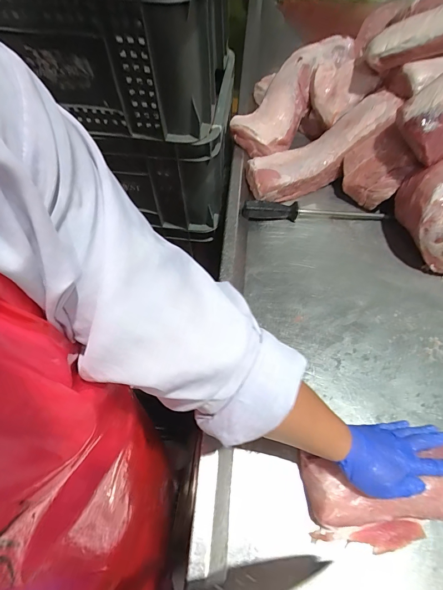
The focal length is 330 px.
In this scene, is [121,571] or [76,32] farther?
[76,32]

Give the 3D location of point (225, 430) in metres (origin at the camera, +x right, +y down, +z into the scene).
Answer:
(0.004, 0.134, 0.329)

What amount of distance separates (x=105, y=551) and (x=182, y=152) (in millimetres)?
598

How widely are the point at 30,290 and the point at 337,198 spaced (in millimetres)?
738

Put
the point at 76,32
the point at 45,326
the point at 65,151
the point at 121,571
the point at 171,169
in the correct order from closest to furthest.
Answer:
the point at 65,151 → the point at 45,326 → the point at 121,571 → the point at 76,32 → the point at 171,169

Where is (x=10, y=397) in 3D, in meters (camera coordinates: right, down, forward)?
(-0.113, 0.055, 0.178)

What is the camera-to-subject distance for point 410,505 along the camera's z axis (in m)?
0.43

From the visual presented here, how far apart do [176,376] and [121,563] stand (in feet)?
0.94

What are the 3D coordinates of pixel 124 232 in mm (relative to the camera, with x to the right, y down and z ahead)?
(-67, -43, 229)

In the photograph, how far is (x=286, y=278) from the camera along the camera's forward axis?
67.2cm

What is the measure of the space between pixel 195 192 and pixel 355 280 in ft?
1.27

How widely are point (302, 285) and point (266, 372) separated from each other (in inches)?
14.89

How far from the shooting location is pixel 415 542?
0.45m

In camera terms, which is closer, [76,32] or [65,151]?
[65,151]

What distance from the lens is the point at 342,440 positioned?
0.39 m

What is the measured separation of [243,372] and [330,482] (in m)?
0.25

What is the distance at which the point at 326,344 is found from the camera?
599 mm

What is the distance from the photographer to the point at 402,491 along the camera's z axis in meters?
0.42

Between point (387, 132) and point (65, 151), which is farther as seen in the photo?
point (387, 132)

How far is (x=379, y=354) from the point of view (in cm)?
58.6

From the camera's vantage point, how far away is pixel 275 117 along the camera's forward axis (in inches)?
32.22

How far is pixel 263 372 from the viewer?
31.4 centimetres

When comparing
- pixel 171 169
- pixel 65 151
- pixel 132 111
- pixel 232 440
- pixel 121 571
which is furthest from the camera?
pixel 171 169
